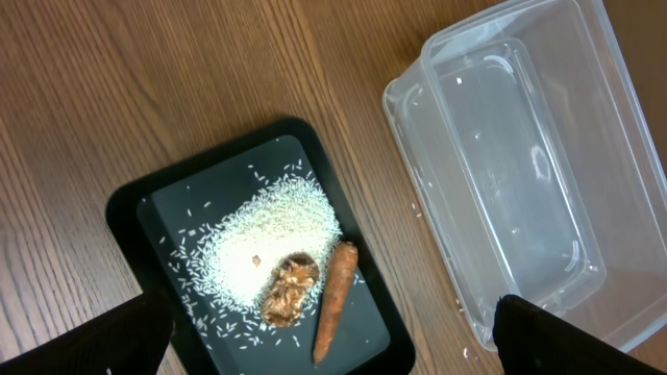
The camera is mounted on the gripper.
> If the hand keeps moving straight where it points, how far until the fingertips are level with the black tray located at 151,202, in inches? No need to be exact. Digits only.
8
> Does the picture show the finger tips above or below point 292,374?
Above.
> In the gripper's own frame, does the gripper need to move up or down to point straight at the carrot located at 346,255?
down
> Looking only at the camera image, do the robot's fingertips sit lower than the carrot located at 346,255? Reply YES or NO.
YES.
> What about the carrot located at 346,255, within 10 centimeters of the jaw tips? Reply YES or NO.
NO.
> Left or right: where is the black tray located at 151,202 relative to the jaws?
left
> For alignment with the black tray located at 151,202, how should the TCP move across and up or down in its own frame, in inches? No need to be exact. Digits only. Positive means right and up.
-7, -3
